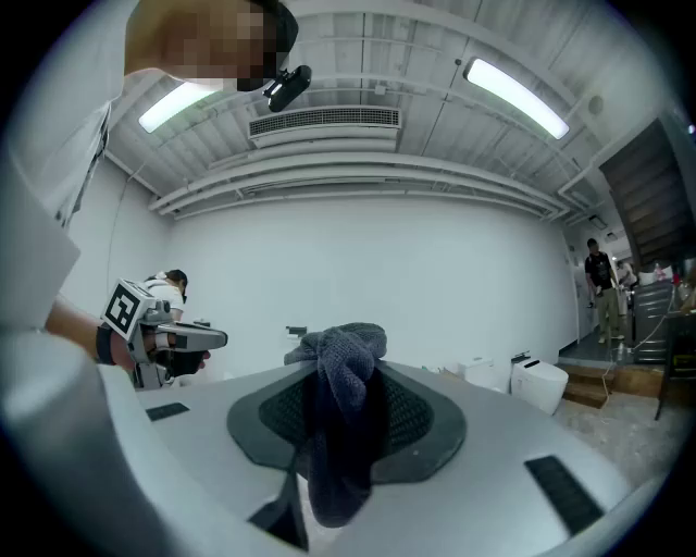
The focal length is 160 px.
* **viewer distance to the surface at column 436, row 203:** 172.4 cm
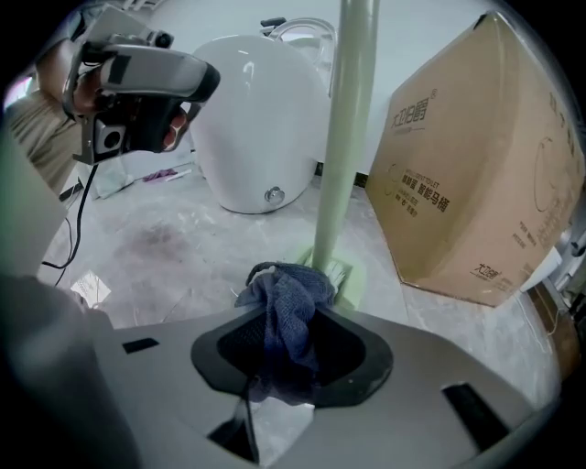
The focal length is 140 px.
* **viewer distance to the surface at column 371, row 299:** 24.1 cm
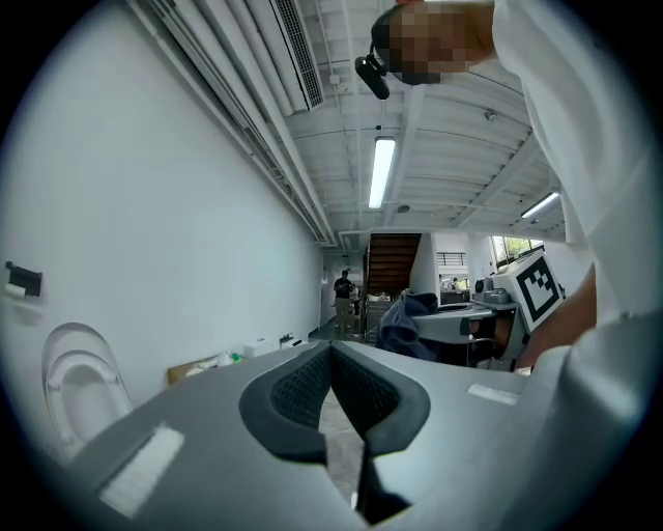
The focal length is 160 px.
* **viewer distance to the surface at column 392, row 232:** 340.8 cm
